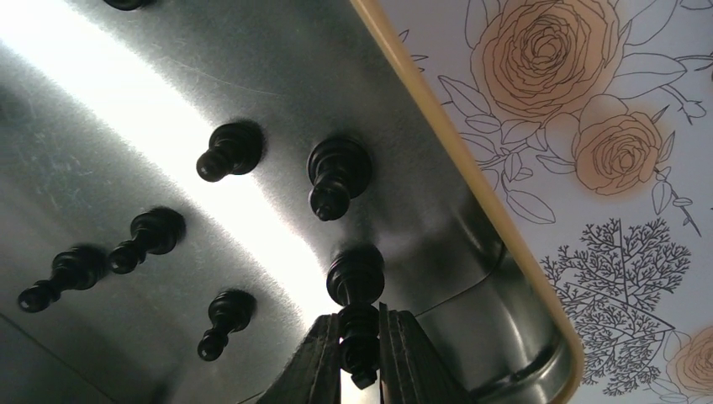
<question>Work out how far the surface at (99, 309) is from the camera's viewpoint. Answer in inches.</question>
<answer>Somewhere near 5.6 in.</answer>
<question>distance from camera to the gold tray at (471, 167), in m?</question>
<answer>It's about 0.061 m away.</answer>
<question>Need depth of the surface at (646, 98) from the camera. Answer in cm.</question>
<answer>Maybe 10.8 cm.</answer>
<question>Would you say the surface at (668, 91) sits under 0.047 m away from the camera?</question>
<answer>no</answer>
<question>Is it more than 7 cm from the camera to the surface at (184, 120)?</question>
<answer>yes</answer>
